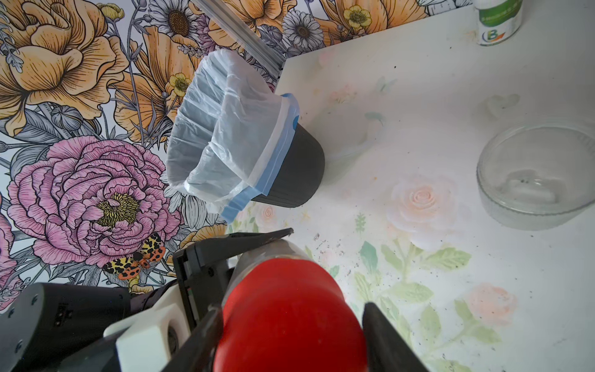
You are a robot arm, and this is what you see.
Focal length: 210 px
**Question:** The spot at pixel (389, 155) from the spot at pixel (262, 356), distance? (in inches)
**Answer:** 15.6 inches

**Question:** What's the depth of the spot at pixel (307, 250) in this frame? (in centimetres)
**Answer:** 47.2 centimetres

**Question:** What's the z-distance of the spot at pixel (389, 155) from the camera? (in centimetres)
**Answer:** 39.5 centimetres

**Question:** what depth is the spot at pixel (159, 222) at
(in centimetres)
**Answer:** 64.3 centimetres

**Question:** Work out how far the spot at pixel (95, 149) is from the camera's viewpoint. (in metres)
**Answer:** 0.514 metres

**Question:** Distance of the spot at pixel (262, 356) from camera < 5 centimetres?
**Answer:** no

